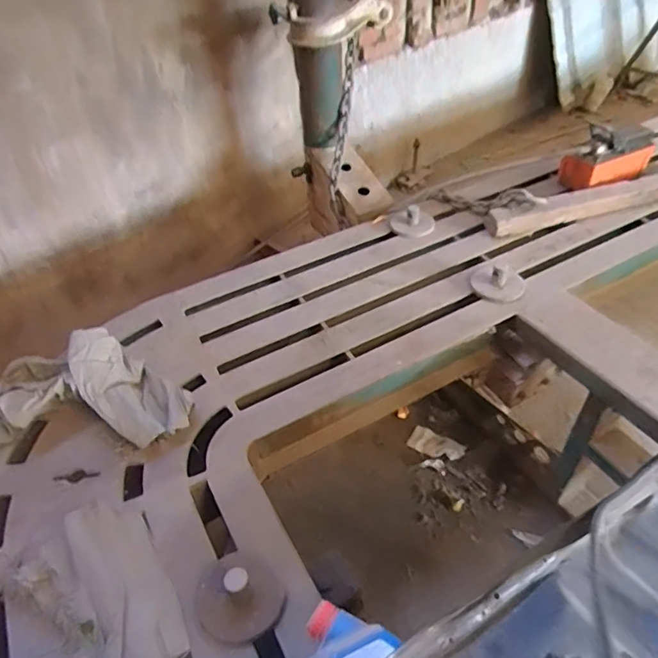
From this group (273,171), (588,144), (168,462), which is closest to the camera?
(168,462)

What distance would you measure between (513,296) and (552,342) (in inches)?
7.18

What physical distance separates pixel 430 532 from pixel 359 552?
0.21m

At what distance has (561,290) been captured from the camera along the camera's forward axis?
1.30m

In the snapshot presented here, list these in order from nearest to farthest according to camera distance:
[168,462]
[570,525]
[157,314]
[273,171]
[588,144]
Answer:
[570,525] < [168,462] < [157,314] < [588,144] < [273,171]

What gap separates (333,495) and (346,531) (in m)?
0.11

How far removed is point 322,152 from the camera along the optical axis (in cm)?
186.9

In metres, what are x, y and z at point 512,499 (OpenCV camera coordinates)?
(0.525, 0.489, 1.467)

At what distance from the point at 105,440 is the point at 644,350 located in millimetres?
1153

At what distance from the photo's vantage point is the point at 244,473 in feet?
3.13

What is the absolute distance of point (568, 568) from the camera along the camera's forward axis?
2.160 feet

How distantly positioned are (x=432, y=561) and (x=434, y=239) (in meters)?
0.90

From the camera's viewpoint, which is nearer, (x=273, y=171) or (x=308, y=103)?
(x=308, y=103)

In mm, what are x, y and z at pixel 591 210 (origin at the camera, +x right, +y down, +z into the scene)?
(780, -353, 1524)

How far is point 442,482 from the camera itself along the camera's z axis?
5.023ft

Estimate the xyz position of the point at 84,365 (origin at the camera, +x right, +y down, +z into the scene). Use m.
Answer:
(-0.490, 0.073, 1.027)

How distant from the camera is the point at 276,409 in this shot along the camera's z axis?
41.79 inches

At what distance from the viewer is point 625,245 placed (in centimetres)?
142.9

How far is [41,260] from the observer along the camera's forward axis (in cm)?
174.4

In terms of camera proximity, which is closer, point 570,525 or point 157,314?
point 570,525

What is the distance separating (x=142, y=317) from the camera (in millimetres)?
1350

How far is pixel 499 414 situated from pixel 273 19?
1.49 meters
